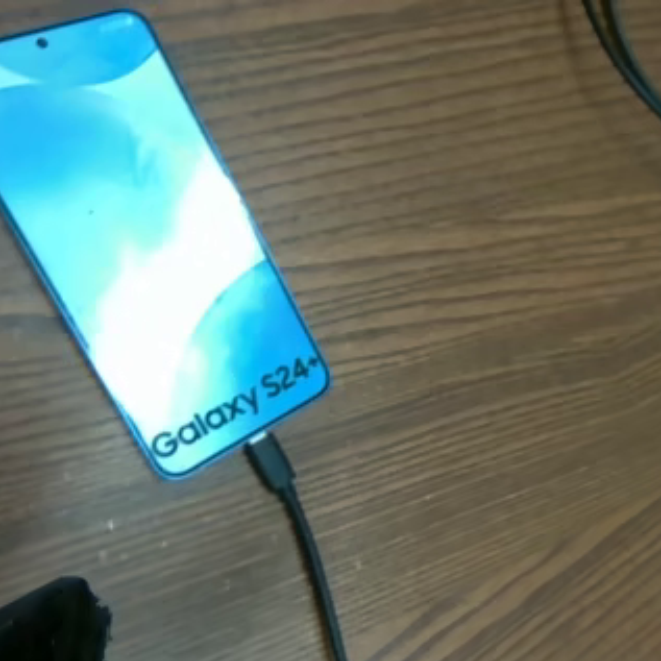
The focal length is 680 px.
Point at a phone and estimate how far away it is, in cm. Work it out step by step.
Location: (61, 101)
Edge pixels: (40, 278), (226, 171)
Apparent size = √((226 − 40)² + (278 − 171)²) = 215 px
Real size ≈ 7.5 cm
Depth = focal length × real size ÷ apparent size = 680 × 7.5 ÷ 215 = 23.7 cm
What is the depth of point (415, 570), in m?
0.299
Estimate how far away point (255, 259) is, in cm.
26.0
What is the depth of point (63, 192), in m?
0.230
